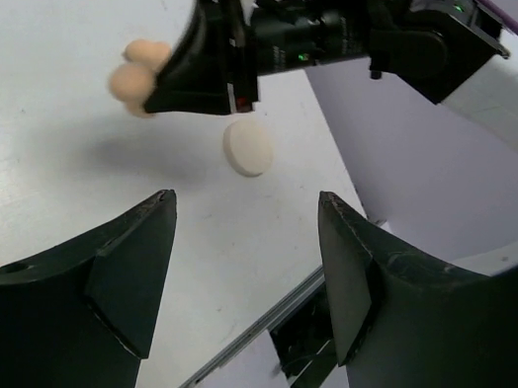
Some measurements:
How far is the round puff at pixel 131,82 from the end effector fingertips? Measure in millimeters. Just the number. 210
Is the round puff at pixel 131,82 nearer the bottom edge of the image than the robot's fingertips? no
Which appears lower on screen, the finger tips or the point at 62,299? the point at 62,299
